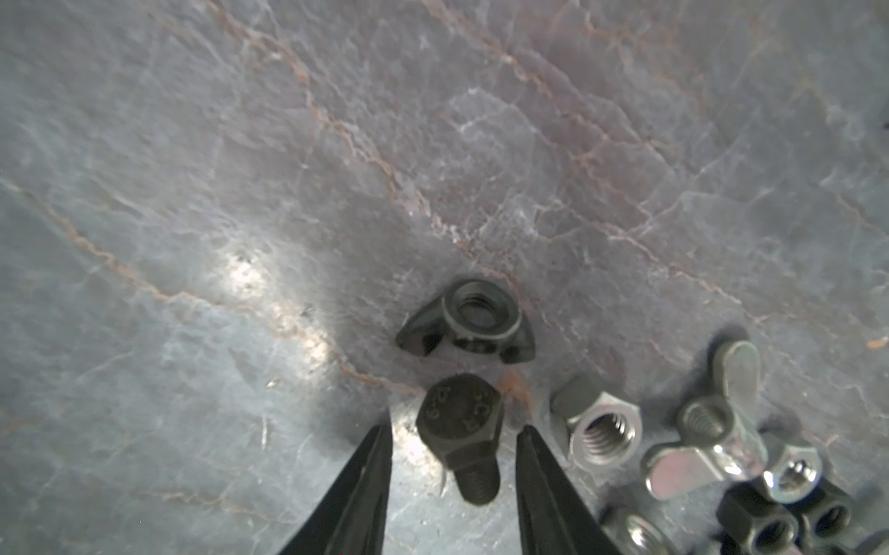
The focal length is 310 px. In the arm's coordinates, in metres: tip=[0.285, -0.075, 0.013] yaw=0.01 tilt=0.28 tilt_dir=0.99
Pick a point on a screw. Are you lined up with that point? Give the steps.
Screw: at (462, 440)
Going straight down, the gripper lands at: (449, 445)
Offset right in the picture ≈ 0.001 m
Offset up in the picture ≈ 0.014 m
Picture right, in the arm's axes = (cos(yaw), sin(yaw)) = (cos(0.01), sin(0.01)) = (1.000, 0.010)
Picture up, in the arm's axes = (-sin(yaw), cos(yaw)) = (-0.010, 1.000)
Move = offset right × picture right + offset up × picture up = 0.001 × (1.000, 0.010) + 0.014 × (-0.010, 1.000) = (0.001, 0.014) m
Target = tip + move = (0.285, -0.075) + (0.001, 0.014) = (0.286, -0.061) m
Distance to move = √(0.001² + 0.014²) = 0.014 m
Lined up (within 0.02 m)? 0.014 < 0.02, so yes
